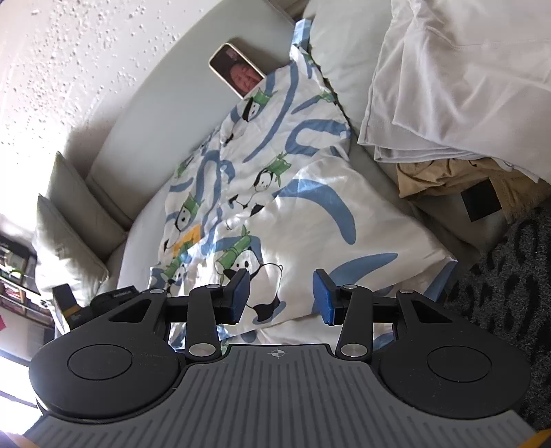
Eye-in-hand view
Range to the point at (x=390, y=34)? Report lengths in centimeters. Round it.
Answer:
The camera is 19 cm from the point at (x=390, y=34).
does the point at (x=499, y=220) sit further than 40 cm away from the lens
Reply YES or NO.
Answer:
NO
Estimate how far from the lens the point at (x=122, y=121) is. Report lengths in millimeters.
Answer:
Its depth is about 672 mm.
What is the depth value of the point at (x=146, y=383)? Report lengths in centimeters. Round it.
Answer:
Looks like 4 cm.
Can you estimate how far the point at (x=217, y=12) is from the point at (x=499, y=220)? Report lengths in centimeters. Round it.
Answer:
My estimate is 71 cm.
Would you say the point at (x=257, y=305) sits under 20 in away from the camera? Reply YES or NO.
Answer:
YES
